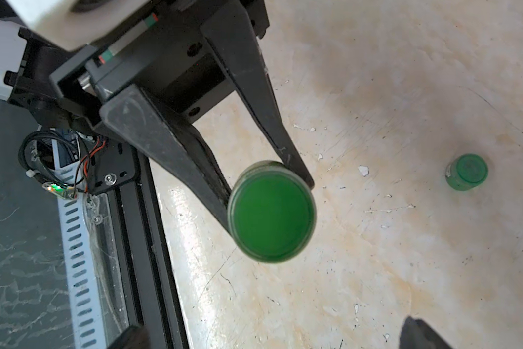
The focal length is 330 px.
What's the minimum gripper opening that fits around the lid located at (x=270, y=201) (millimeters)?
Approximately 32 millimeters

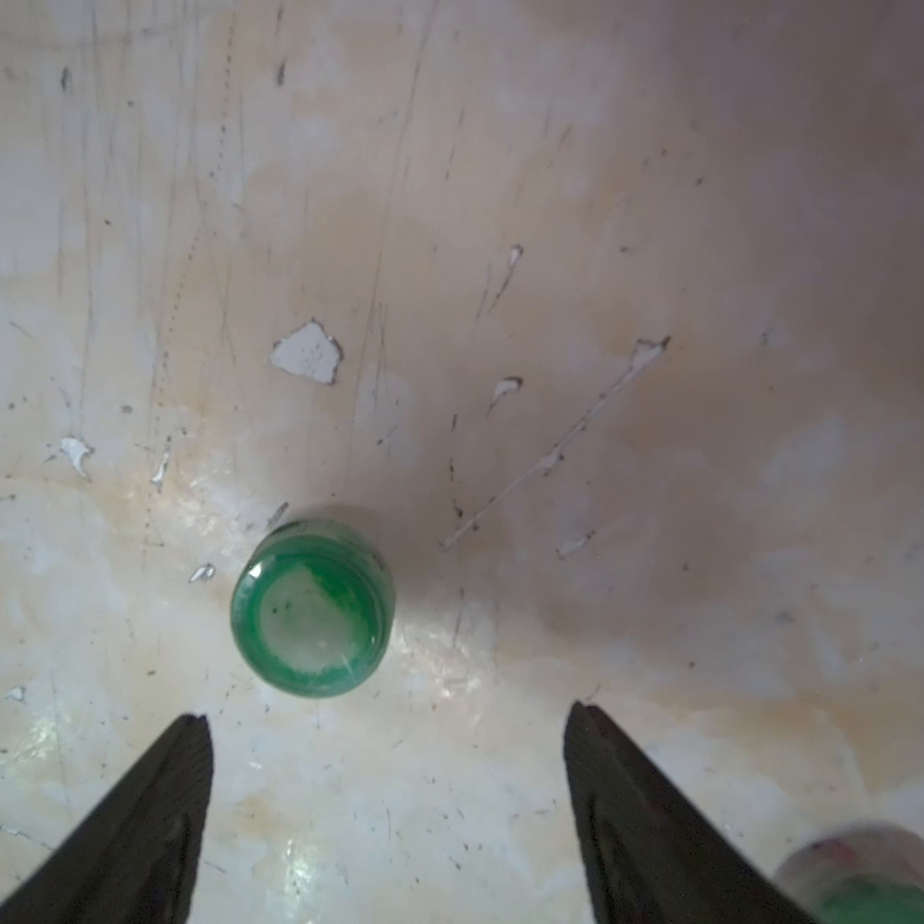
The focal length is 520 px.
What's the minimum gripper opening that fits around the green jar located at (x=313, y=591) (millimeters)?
Approximately 32 millimeters

